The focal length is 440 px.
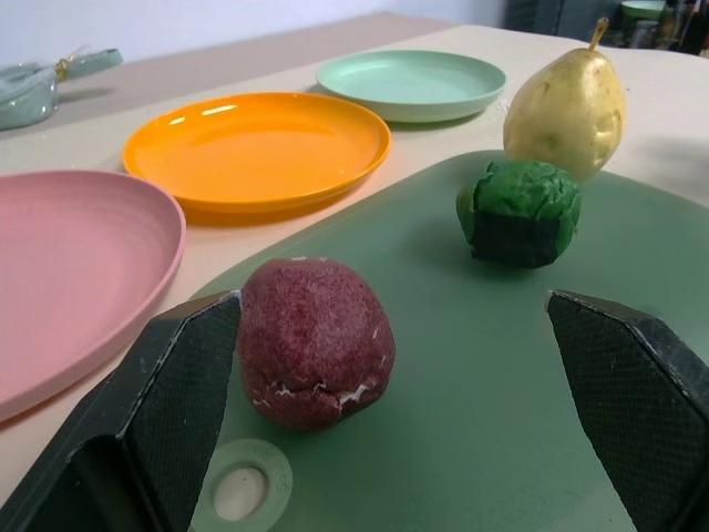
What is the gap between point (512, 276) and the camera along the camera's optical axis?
0.742ft

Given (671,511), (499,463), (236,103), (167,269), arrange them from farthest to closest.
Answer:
(236,103)
(167,269)
(499,463)
(671,511)

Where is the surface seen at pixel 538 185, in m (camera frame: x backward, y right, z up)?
(-0.199, 0.084, 0.038)

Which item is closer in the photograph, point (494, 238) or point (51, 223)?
point (494, 238)

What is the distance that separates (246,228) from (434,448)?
6.91 inches

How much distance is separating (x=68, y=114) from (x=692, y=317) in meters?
0.546

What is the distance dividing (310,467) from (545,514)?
0.248 feet

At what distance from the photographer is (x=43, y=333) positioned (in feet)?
0.650

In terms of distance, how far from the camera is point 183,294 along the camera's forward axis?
0.220 metres

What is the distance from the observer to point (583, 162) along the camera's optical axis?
0.853 feet

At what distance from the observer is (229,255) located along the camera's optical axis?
24.9 cm

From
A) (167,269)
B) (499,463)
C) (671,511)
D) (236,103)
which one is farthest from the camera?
(236,103)

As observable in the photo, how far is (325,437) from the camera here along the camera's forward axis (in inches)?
6.14

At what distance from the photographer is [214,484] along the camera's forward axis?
0.470 ft

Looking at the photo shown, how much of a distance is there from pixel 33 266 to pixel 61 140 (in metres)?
0.211

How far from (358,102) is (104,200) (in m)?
0.227

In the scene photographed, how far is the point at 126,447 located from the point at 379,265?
0.612 feet

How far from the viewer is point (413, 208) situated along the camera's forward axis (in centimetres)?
28.4

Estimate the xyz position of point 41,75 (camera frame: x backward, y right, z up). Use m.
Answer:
(-0.459, -0.331, 0.204)

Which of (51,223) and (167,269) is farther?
(51,223)

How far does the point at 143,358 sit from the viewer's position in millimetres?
67

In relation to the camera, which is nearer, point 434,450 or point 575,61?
point 434,450

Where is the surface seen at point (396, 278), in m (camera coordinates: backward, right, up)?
(-0.226, 0.022, -0.005)
